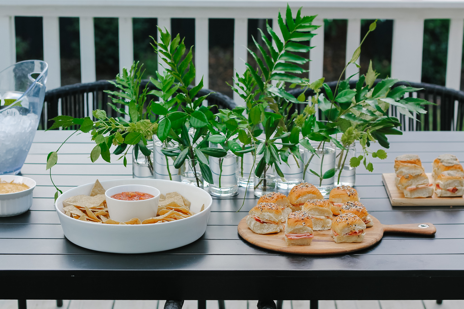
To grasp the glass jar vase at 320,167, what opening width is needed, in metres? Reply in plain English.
0.08 metres wide.
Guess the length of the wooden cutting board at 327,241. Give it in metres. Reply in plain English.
Around 0.41 metres, longest side.
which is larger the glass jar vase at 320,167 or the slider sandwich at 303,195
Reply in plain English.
Going with the glass jar vase.
